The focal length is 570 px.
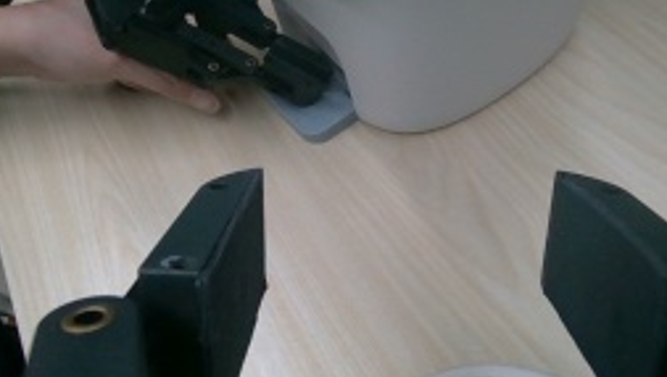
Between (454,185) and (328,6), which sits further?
(454,185)

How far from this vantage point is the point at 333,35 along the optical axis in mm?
291

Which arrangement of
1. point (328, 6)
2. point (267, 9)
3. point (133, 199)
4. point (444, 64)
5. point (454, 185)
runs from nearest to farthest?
point (328, 6) → point (444, 64) → point (454, 185) → point (133, 199) → point (267, 9)

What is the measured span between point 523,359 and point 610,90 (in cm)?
17.7

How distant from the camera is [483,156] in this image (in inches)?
13.09

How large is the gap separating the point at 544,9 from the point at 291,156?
0.169 m

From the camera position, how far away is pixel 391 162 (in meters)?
0.341

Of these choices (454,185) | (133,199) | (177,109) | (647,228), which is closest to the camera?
(647,228)

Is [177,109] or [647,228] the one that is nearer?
[647,228]

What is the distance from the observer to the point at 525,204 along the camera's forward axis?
31.2 cm

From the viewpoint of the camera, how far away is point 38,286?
13.15 inches

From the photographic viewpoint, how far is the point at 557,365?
26.7 centimetres

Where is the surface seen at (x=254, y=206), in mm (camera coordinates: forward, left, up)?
(96, 13, -3)

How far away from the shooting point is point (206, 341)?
7.2 cm

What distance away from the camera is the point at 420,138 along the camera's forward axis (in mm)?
346

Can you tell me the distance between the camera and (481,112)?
34.9cm

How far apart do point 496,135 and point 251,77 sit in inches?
5.86

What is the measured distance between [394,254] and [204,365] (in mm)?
242

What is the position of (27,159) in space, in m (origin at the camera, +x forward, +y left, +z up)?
(0.387, 0.205, 0.020)

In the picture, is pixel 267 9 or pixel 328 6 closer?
pixel 328 6

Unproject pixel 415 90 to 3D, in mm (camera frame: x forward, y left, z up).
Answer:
(309, -45, 53)

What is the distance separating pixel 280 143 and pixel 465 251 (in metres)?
0.133

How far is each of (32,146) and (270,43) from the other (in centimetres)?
18.2
